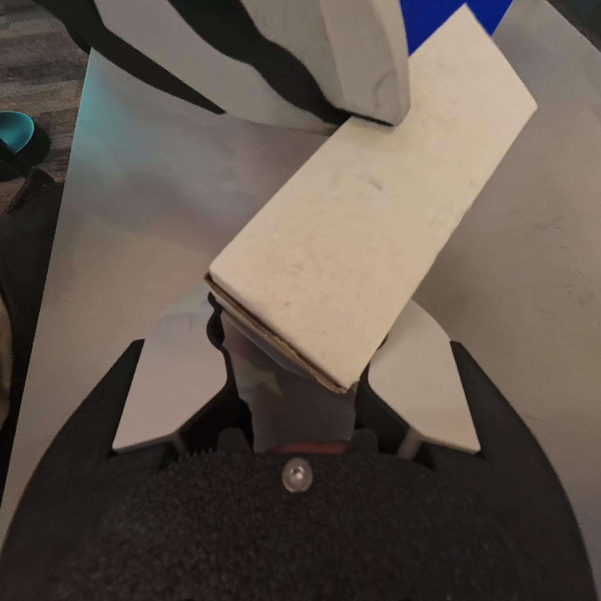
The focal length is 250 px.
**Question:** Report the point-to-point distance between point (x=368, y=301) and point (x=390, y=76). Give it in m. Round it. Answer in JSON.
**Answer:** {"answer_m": 0.06}

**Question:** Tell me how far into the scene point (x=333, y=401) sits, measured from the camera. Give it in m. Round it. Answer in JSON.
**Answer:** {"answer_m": 0.16}

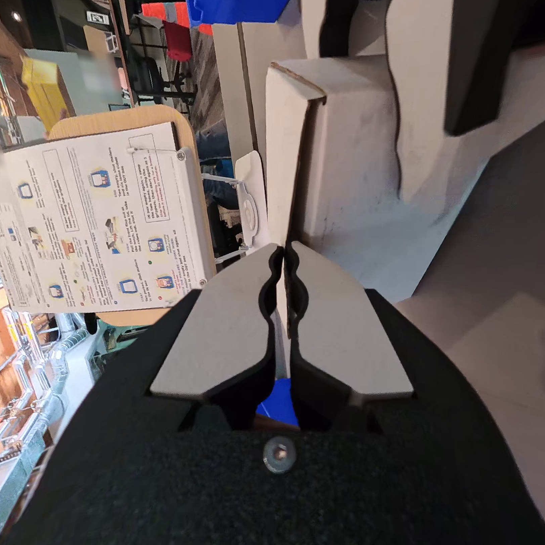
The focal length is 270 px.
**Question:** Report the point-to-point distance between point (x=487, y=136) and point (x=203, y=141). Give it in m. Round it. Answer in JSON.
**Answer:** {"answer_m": 2.42}

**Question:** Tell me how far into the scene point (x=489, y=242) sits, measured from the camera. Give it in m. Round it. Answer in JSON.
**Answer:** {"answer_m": 0.16}

